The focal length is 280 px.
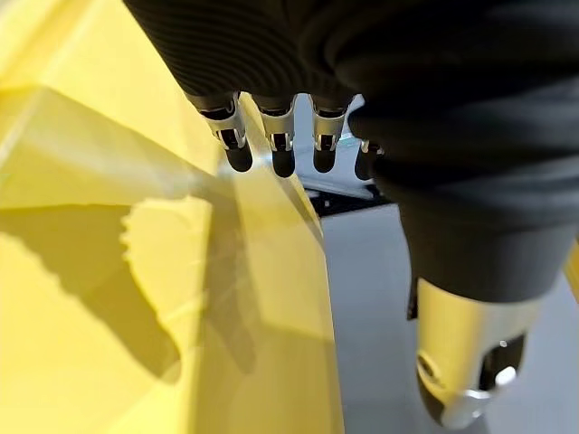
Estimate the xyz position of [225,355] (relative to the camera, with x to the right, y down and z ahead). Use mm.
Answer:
(-34, 60, 139)

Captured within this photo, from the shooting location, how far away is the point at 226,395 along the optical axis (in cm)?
13.3

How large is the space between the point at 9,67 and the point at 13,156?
29 mm

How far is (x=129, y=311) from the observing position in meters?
0.103

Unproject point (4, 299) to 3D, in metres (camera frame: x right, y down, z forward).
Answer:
(-0.077, 0.017, 0.074)

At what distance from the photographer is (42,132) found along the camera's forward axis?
90 mm

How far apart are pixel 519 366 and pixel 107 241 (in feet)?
0.427

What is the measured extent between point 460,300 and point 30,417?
0.362 ft

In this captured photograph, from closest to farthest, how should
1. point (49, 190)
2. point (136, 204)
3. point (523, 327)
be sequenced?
point (523, 327) → point (49, 190) → point (136, 204)

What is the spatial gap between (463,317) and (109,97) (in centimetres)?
14.4

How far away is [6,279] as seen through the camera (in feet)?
0.247

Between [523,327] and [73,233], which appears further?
[73,233]

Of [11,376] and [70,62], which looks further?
[70,62]

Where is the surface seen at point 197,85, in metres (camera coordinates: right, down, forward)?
(-0.031, -0.047, 0.091)

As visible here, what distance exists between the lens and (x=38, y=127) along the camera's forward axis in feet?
0.293

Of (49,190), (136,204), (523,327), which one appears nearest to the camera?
(523,327)

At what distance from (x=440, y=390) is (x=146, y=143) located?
146 millimetres

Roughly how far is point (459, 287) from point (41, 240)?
0.113 metres

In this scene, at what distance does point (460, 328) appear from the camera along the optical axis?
0.065 metres

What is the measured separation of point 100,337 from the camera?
0.303ft

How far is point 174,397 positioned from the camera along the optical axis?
0.110 meters

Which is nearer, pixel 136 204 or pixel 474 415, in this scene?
pixel 474 415

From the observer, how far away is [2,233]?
7.7 centimetres
